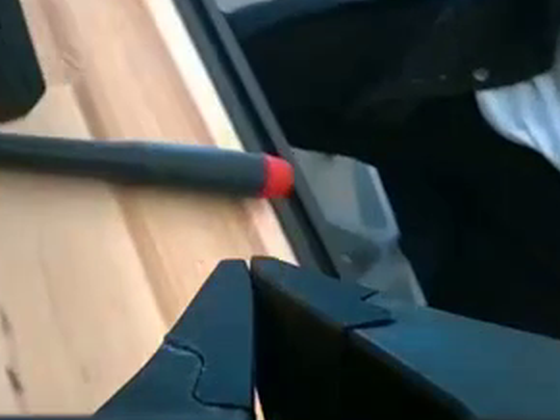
Q: Need depth of the loose screwdriver at pixel <91, 160> from the camera. Report lengths in m.
A: Its depth is about 0.176 meters.
Q: does pixel <191, 228> sit further than 0.08 meters away from the lens
A: yes
Q: Checking: how far is the loose screwdriver at pixel <91, 160> from pixel <287, 237>, in m?
A: About 0.072 meters, straight-line.
